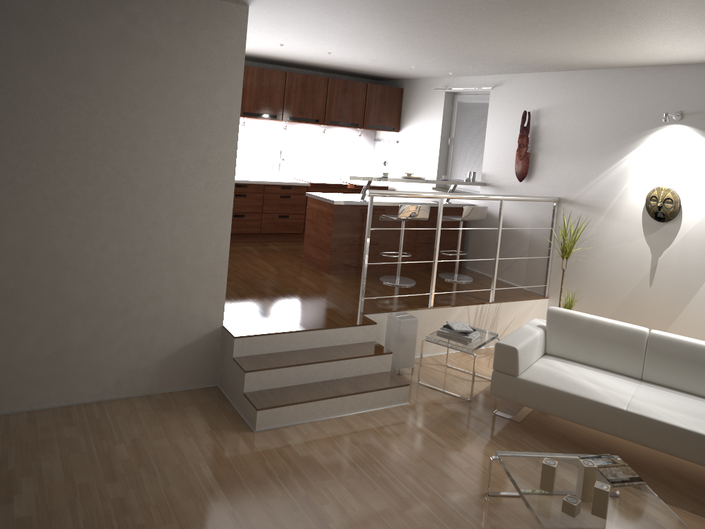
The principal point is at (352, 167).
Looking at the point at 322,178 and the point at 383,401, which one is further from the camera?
the point at 322,178

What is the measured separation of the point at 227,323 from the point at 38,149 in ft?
5.95

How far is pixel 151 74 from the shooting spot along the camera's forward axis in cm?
405

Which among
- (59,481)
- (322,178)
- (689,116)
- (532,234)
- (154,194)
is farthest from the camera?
(322,178)

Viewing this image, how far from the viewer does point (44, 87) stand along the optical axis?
3.73m

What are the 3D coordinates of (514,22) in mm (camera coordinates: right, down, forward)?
(1093, -981, 4063)

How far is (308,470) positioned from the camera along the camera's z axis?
3.47 metres

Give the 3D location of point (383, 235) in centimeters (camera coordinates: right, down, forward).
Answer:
(34, 75, 669)

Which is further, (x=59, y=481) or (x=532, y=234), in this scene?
(x=532, y=234)

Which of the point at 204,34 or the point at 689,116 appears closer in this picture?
the point at 204,34

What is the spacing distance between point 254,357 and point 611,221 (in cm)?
353

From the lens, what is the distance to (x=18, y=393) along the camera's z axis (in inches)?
151

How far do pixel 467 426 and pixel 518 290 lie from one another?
2506 millimetres

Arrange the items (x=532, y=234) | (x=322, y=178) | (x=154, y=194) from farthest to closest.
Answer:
(x=322, y=178) > (x=532, y=234) > (x=154, y=194)

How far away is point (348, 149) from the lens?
905 cm

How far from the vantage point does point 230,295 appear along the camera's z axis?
17.3ft

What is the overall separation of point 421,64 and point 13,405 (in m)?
4.93

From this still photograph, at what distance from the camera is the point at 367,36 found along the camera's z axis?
5.21 metres

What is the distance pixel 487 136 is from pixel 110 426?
5.03 meters

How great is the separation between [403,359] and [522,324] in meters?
1.72

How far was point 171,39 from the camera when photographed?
410 centimetres

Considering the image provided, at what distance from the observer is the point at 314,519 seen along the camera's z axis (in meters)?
3.05

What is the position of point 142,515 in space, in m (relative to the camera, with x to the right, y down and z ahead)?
(-1.03, 1.70, 2.95)
